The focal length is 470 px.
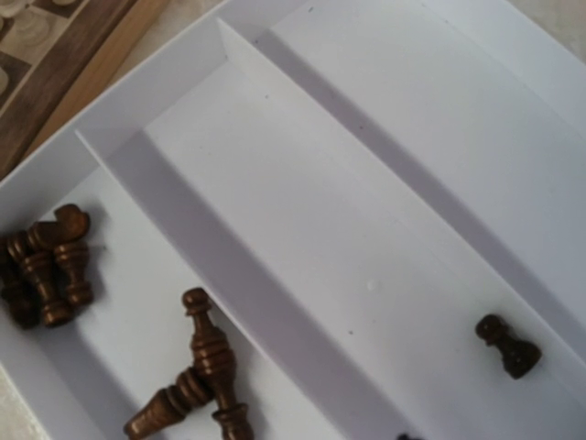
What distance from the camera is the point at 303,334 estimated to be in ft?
0.619

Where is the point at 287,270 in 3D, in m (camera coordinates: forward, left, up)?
(0.196, 0.001, -0.021)

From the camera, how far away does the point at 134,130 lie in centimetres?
21.7

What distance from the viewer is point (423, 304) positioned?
190mm

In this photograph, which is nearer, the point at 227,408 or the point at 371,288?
the point at 227,408

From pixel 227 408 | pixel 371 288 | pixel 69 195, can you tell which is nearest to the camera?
pixel 227 408

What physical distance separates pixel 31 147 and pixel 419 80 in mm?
189

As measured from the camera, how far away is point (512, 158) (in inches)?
8.19

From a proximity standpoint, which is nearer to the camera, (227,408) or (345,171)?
(227,408)

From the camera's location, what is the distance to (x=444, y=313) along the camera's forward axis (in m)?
0.189

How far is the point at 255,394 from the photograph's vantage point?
0.598ft

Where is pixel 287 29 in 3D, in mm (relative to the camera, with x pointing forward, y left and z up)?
(234, 1, 99)

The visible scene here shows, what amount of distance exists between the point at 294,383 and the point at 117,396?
0.076 metres

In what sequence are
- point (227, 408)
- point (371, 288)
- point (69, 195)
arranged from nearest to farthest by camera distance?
1. point (227, 408)
2. point (371, 288)
3. point (69, 195)

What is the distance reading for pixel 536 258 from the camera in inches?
7.64

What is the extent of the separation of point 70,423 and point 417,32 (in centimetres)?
24.7

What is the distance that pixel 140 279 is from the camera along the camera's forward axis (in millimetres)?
198

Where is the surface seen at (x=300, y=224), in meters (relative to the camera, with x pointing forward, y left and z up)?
(0.202, -0.005, -0.002)

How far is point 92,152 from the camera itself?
0.185 m

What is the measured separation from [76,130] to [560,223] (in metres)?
0.220

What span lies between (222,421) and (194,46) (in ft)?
0.526

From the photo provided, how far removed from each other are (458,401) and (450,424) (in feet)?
0.033

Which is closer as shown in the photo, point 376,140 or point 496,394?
point 496,394
